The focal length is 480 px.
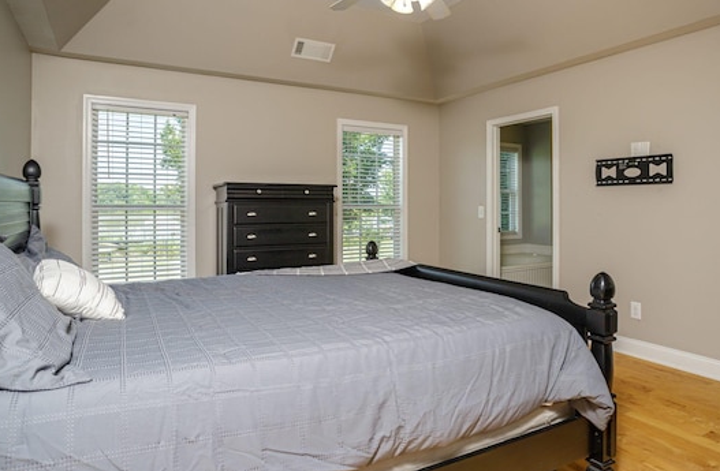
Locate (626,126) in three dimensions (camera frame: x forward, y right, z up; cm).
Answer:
(372, 213, 87)

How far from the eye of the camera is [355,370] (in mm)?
1432

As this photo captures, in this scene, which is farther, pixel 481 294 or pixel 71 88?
pixel 71 88

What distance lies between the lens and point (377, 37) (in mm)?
4636

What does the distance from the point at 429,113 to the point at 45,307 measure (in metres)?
4.90

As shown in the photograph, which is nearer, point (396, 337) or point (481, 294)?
point (396, 337)

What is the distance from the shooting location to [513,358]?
1.69 metres

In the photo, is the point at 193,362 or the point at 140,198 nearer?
the point at 193,362

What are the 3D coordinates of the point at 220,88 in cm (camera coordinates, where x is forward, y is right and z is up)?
(456, -132, 141)

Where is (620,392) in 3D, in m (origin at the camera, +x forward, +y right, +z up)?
(2.99, 1.65, -0.99)

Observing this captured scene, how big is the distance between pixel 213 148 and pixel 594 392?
384cm

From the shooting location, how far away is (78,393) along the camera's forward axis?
3.77 ft

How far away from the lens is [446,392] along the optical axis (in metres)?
1.55

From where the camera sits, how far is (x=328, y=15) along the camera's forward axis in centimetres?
428

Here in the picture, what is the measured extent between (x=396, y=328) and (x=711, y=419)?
2131mm

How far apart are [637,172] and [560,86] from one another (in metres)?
1.09

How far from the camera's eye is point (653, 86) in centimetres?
352

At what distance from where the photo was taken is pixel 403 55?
4.93 m

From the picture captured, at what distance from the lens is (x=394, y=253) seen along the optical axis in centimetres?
568

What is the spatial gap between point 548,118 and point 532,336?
3276 millimetres

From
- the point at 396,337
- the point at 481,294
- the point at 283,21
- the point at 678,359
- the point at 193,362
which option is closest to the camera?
the point at 193,362

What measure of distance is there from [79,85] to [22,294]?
330 centimetres

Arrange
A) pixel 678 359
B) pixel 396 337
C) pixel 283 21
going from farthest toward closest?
pixel 283 21 → pixel 678 359 → pixel 396 337
